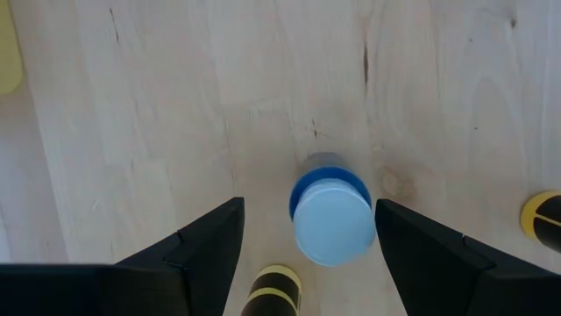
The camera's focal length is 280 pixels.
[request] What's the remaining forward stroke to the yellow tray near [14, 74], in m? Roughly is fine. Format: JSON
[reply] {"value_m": 0.11}
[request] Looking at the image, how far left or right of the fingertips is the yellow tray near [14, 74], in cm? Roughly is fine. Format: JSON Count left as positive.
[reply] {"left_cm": 20}
